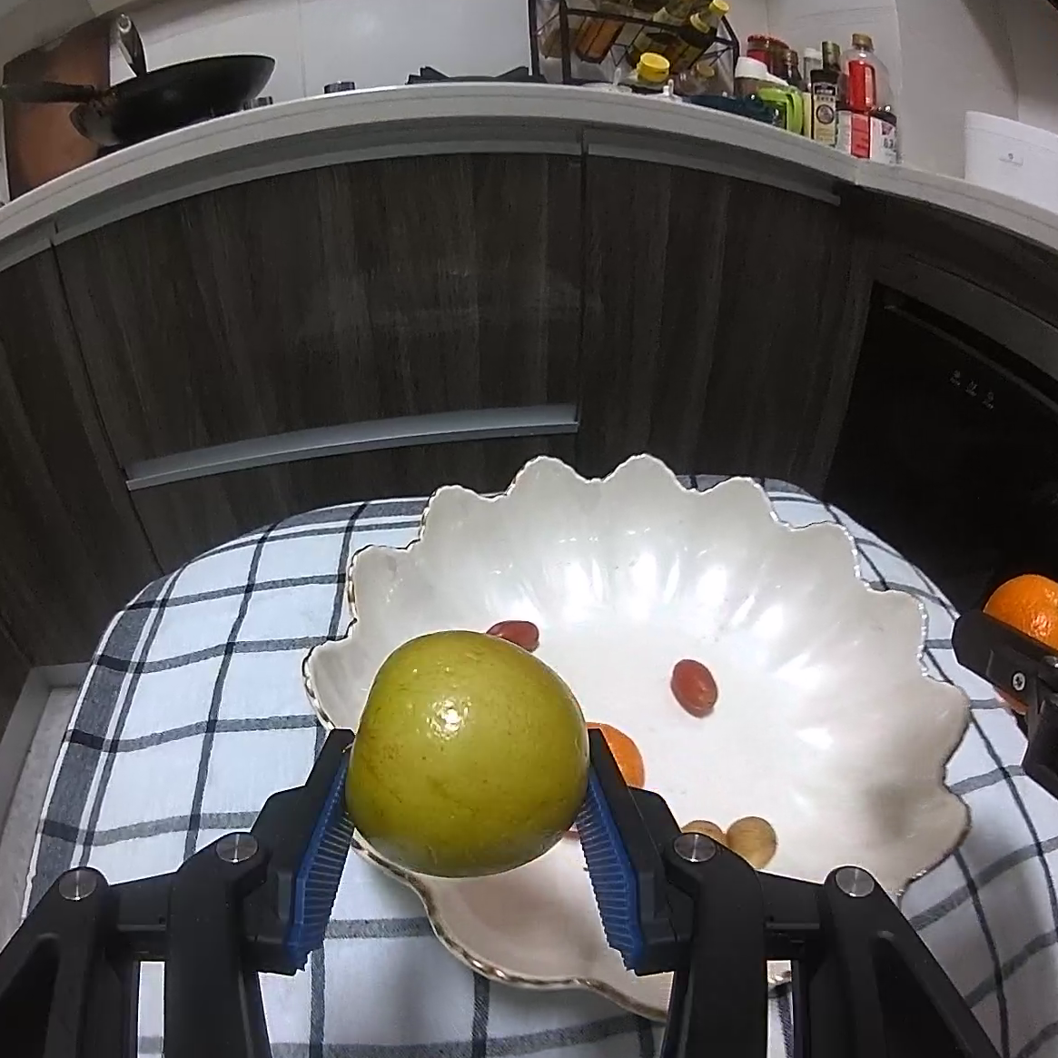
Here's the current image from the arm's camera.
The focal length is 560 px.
Suppose the white scalloped bowl at pixel (831, 735) gets nudged to the right in the picture; would it end up more centred?

no

Ignoring the half of the frame that the part of the white scalloped bowl at pixel (831, 735) is missing from, which half remains to look at, right or left?

right

